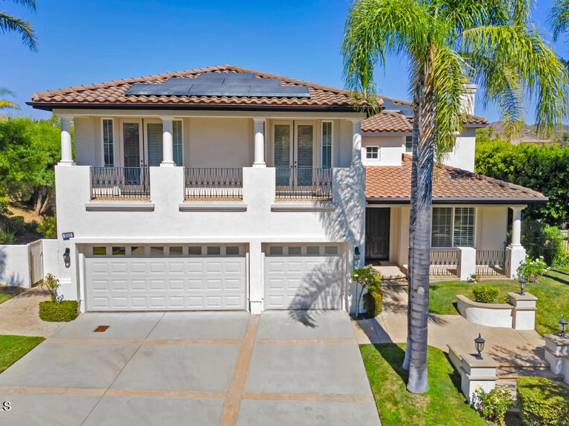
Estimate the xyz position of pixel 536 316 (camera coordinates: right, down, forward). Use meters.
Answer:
(7.29, 3.01, 12.35)

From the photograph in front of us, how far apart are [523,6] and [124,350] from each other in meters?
11.4

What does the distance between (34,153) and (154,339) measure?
543 inches

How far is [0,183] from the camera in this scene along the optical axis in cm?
2024

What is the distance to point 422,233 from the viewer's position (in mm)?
8349

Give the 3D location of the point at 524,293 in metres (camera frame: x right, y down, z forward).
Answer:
(6.79, 2.30, 12.14)

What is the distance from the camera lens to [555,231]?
58.1ft

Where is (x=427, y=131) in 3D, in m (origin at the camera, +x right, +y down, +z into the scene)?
(2.67, -1.52, 8.10)

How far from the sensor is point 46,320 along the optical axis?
12852mm

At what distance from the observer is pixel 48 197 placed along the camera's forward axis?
30.6 metres

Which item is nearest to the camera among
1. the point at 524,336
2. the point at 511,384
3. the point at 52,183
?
the point at 511,384

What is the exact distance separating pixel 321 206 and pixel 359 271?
214cm

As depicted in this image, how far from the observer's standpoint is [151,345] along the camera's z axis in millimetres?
11325

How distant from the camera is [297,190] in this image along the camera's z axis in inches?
562

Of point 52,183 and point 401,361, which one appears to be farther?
point 52,183

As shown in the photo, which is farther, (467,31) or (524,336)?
(524,336)

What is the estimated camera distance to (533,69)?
7401 millimetres

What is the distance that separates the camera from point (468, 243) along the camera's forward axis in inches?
675

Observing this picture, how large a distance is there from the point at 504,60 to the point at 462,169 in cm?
1227

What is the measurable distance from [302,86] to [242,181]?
3670 mm

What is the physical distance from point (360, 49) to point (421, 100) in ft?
4.89

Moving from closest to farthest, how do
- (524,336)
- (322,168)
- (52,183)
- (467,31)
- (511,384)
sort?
(467,31) → (511,384) → (524,336) → (322,168) → (52,183)
